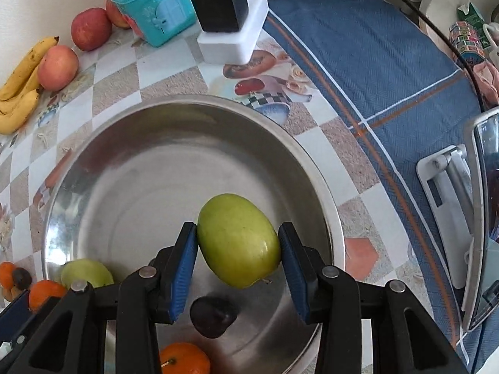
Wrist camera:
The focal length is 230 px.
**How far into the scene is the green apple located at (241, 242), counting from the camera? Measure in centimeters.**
about 10.4 centimeters

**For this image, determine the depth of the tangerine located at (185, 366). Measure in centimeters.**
about 10.0 centimeters

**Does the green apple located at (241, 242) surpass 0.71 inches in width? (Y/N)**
Y

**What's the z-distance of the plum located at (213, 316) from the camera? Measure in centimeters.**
about 11.6 centimeters

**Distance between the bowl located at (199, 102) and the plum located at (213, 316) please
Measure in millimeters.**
about 141 millimeters

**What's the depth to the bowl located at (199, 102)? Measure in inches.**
about 6.3 inches

